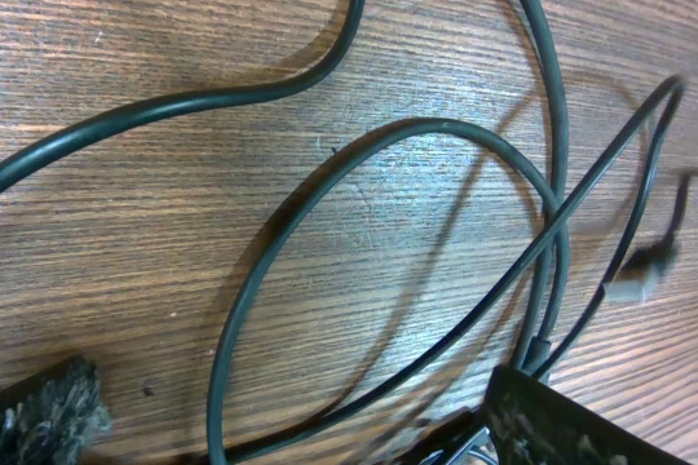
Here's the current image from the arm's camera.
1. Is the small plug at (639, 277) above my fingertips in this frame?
yes
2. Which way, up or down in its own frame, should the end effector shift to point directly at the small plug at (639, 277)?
down
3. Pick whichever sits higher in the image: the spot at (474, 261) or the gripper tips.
the spot at (474, 261)
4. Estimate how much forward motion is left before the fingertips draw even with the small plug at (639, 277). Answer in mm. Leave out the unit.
89
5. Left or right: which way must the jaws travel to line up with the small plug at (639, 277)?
right
